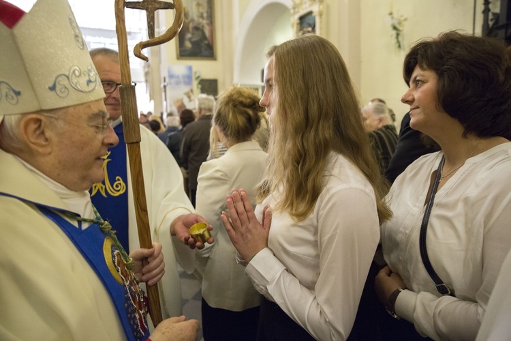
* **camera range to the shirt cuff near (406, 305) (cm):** 99.3
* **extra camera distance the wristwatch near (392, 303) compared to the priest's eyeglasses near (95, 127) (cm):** 14.8
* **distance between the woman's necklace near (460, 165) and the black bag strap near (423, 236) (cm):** 16.7
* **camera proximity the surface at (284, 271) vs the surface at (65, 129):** surface at (65, 129)
